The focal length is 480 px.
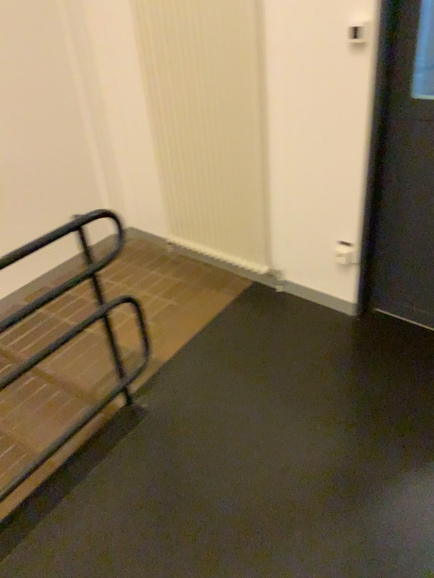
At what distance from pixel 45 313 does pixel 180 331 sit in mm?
826

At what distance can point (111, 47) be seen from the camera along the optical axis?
270 cm

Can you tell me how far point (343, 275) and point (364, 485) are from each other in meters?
1.05

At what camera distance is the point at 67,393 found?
2340 millimetres

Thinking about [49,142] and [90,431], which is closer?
[90,431]

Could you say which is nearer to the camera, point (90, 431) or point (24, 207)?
point (90, 431)

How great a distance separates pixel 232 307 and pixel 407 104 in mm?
1293

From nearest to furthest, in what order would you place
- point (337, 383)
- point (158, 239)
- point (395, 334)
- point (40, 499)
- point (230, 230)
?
point (40, 499) < point (337, 383) < point (395, 334) < point (230, 230) < point (158, 239)

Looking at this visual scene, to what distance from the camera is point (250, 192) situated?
243 centimetres

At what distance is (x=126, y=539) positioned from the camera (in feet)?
5.11

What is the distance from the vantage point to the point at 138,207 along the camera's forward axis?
130 inches

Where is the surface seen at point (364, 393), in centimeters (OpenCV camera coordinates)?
(62, 46, 200)

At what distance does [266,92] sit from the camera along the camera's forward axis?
2.16 metres

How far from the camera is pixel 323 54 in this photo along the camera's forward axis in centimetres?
191

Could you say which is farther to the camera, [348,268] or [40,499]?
[348,268]

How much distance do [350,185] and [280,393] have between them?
0.96 m

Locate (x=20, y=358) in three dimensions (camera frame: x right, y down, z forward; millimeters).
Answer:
(-1029, 401, 2514)

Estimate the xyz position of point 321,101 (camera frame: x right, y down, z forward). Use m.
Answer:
(0.44, -0.76, 2.02)

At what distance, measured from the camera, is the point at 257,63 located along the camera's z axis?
6.94 ft

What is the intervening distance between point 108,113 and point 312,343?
6.13 feet

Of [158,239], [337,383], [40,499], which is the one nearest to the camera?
[40,499]

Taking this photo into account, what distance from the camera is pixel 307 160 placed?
86.6 inches

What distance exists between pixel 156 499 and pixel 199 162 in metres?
1.67
